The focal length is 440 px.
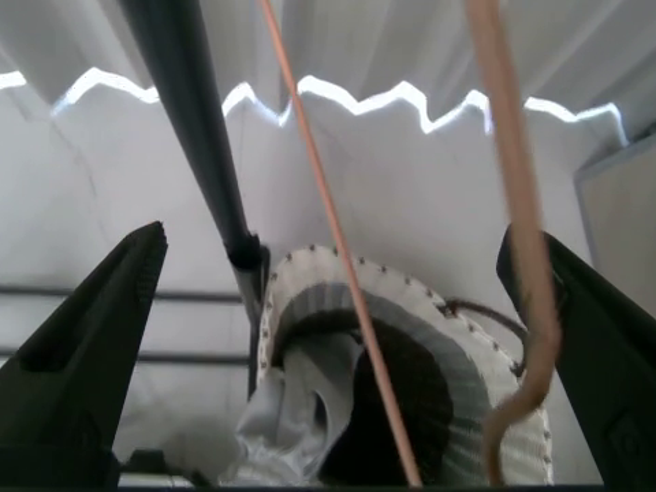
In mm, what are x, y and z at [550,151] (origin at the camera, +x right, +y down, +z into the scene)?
(622, -267, 1278)

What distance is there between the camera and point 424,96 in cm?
120.6

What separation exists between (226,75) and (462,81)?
58.0 centimetres

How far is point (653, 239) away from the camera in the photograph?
3.527 ft

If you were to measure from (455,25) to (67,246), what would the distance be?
1.023 metres

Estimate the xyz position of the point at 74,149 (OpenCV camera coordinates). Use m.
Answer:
(-0.654, -0.249, 1.095)

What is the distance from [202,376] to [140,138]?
62.8cm

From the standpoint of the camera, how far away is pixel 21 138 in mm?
1083

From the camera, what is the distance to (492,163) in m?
1.245

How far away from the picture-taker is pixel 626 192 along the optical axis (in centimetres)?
114.1

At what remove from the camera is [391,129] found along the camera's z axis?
4.029 feet

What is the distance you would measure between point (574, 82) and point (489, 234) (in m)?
0.433

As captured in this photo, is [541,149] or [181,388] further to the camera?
[541,149]

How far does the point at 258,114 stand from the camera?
1.188 m

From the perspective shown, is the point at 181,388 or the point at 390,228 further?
the point at 390,228

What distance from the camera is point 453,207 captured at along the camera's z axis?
1.195 meters

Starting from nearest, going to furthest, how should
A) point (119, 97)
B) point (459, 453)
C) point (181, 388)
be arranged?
point (459, 453) → point (181, 388) → point (119, 97)

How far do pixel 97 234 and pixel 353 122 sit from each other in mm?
725

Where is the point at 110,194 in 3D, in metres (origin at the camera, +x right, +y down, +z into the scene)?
(-0.550, -0.129, 1.079)

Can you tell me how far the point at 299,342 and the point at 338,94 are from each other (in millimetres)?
672

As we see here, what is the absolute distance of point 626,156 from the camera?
1146 millimetres

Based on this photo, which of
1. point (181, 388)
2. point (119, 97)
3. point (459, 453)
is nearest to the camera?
point (459, 453)
